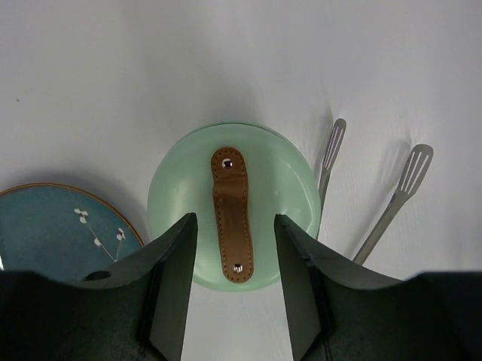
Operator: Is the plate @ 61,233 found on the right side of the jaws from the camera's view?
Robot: no
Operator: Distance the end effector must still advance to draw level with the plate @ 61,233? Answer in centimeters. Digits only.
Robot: 8.9
